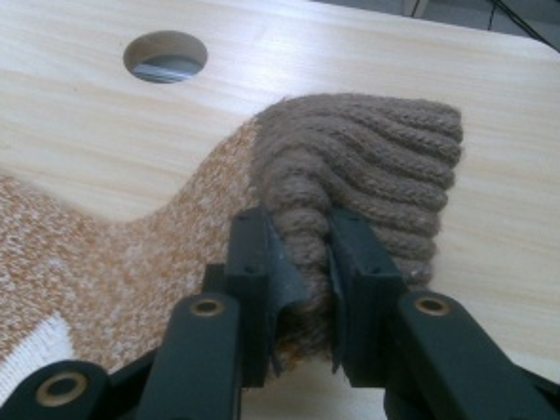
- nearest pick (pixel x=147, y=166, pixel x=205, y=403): pixel x=205, y=403
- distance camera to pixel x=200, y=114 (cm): 21.3
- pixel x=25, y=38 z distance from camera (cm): 22.9
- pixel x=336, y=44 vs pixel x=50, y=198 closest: pixel x=50, y=198
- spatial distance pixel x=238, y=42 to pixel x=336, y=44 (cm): 6.0
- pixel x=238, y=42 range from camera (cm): 24.4
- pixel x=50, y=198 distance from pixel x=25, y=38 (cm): 11.9
